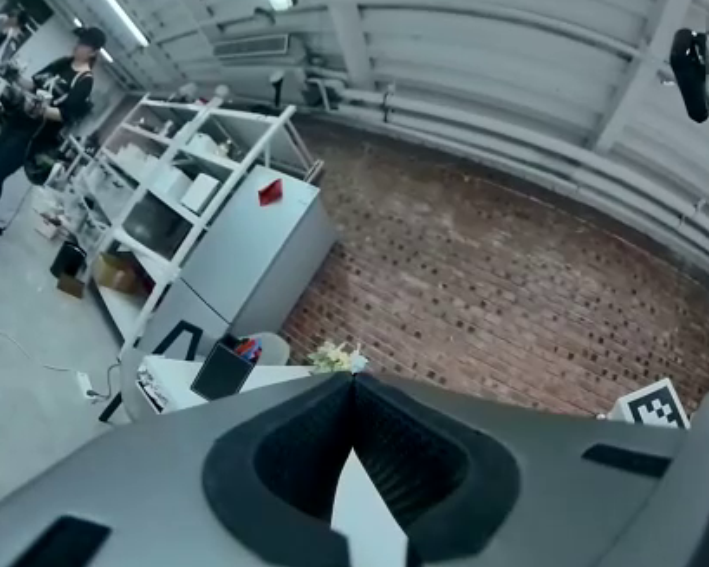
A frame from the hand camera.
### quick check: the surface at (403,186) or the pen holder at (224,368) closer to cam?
the pen holder at (224,368)

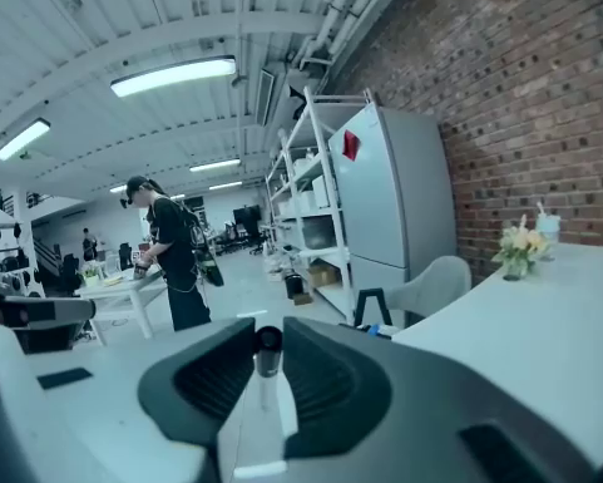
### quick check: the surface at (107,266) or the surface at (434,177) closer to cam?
the surface at (434,177)

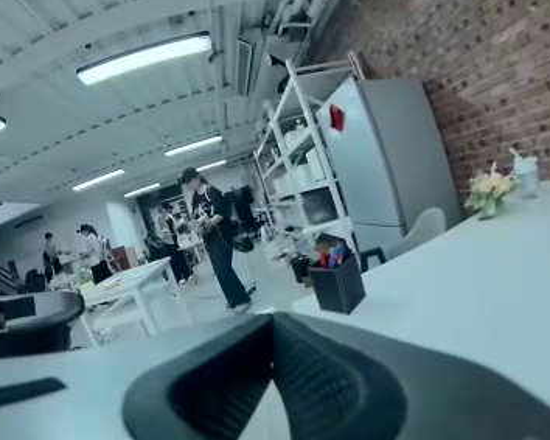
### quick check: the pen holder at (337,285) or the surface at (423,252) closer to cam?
the pen holder at (337,285)

